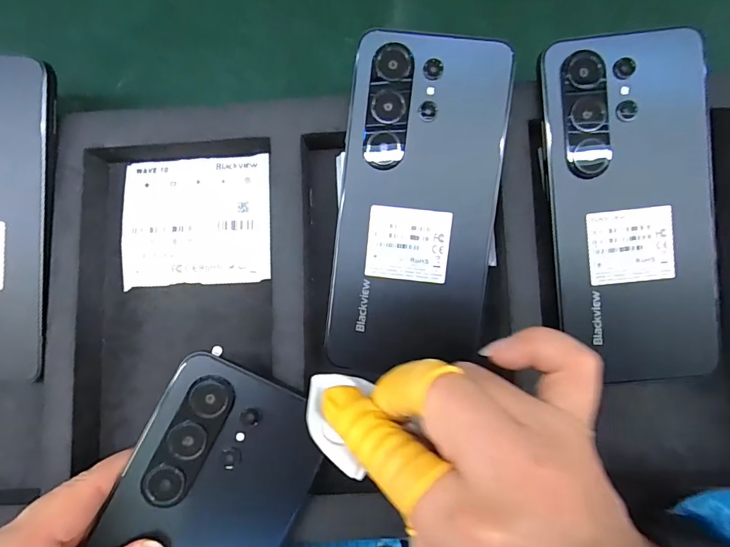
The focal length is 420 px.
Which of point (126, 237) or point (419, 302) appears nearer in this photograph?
point (419, 302)

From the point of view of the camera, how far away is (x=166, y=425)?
18.8 centimetres

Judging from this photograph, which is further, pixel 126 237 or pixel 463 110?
pixel 126 237

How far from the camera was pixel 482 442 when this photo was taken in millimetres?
129

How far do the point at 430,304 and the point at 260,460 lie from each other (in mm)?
108

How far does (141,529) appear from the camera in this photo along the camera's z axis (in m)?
0.181

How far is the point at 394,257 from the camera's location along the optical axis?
0.699 ft

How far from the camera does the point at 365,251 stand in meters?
0.214

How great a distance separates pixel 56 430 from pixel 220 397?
93 millimetres

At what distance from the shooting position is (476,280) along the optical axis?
20.9cm

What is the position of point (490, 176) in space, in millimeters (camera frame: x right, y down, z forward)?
(62, -48, 208)

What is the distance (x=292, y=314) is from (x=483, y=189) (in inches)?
4.45

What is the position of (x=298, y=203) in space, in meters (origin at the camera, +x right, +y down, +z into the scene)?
(-0.034, -0.036, 0.217)

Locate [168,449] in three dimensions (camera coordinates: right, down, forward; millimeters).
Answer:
(-85, 77, 184)

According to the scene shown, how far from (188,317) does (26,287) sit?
0.082 meters

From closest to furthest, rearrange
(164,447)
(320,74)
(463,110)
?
(164,447) < (463,110) < (320,74)

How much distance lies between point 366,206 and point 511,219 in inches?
2.85

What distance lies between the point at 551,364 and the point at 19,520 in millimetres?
204

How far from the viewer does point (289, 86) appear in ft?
0.872

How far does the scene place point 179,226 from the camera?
23.8 centimetres

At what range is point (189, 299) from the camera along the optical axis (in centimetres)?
23.7

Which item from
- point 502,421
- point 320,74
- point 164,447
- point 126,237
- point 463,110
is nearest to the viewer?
point 502,421

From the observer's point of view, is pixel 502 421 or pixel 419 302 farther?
pixel 419 302
